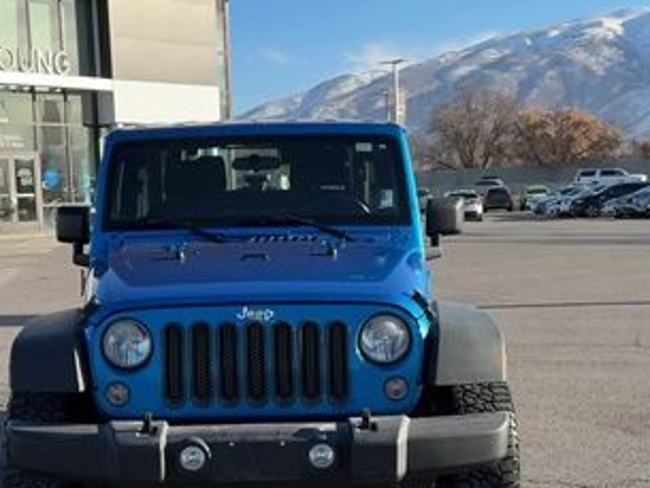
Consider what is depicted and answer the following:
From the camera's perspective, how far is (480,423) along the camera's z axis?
4.48m

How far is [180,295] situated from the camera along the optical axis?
458 centimetres

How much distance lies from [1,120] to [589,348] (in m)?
31.5

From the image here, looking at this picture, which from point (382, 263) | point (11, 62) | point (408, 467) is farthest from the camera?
point (11, 62)

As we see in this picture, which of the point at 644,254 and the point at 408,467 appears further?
the point at 644,254

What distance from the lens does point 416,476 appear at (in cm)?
437

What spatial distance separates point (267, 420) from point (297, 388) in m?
0.17

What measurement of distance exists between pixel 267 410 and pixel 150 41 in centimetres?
3987

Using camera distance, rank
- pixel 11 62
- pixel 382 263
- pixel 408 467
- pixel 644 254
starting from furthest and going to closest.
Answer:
1. pixel 11 62
2. pixel 644 254
3. pixel 382 263
4. pixel 408 467

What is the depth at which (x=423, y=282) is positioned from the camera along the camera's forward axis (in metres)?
5.13

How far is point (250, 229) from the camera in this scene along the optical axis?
5648 millimetres

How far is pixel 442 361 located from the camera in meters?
4.64

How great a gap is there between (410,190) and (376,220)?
0.28 m

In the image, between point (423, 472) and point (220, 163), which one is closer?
point (423, 472)

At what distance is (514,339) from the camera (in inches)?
462

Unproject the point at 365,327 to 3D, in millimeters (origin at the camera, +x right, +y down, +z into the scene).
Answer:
(158, 327, 4636)

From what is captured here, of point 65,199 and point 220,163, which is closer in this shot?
point 220,163

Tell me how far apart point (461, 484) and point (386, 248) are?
121 centimetres

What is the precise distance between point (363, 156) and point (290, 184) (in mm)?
410

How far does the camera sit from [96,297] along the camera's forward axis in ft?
15.9

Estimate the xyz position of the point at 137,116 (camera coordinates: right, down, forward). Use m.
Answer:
(-6.76, -4.60, 42.46)

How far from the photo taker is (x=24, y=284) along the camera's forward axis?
18.9 m

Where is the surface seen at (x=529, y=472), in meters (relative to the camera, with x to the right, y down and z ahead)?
(1.13, 1.26, 6.54)
